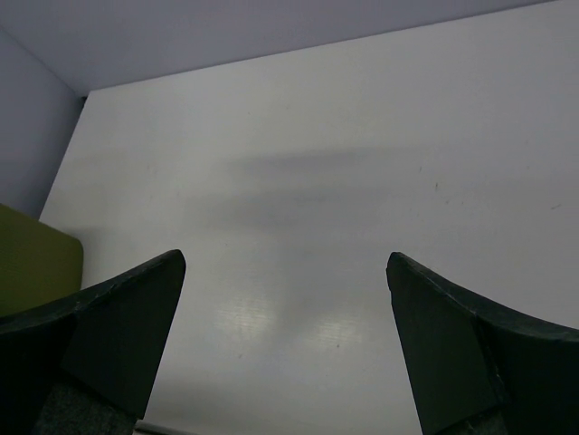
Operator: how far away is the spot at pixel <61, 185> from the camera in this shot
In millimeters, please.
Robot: Roughly 782 mm from the viewpoint.
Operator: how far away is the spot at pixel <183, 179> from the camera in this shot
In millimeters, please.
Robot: Roughly 670 mm from the viewpoint.
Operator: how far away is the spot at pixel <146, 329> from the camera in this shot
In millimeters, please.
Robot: Roughly 116 mm from the viewpoint.
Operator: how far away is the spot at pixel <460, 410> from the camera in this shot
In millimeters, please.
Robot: Roughly 83 mm from the viewpoint.
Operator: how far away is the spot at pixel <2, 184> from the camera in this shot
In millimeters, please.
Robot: Roughly 750 mm from the viewpoint.
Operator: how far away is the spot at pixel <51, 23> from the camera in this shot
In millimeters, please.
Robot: Roughly 728 mm from the viewpoint.
